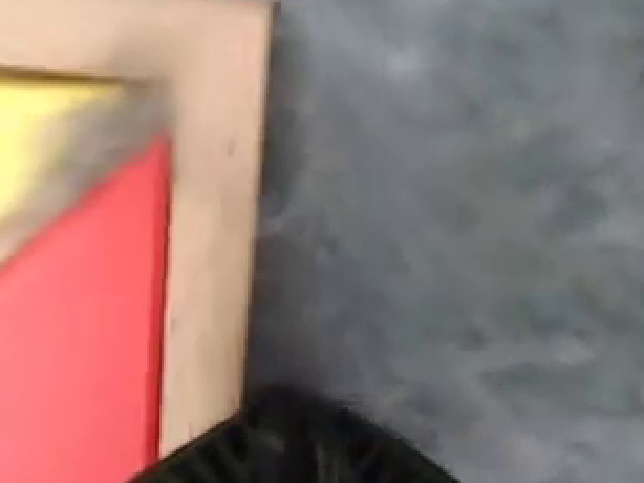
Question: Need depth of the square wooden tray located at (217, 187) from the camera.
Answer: About 10.5 cm.

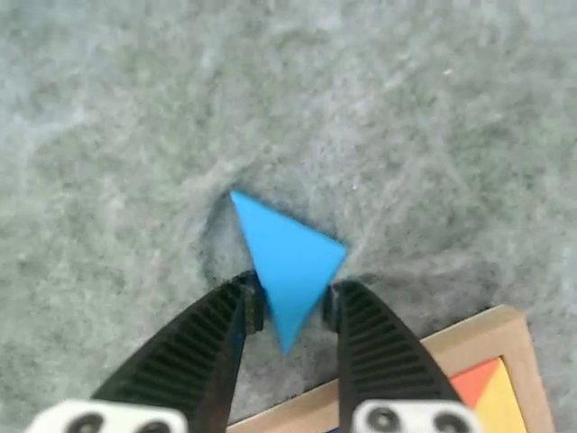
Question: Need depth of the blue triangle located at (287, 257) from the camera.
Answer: About 11.0 cm.

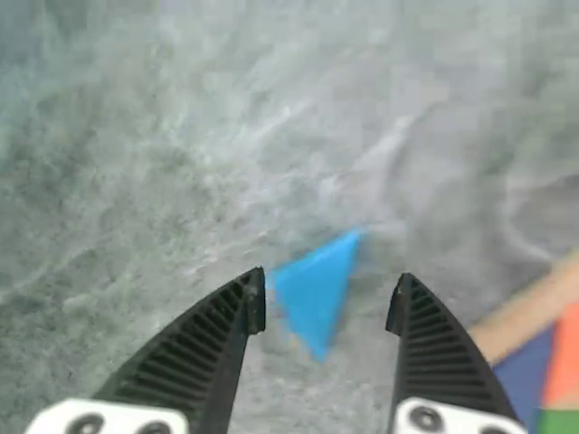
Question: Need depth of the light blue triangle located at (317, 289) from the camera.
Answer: About 14.4 cm.

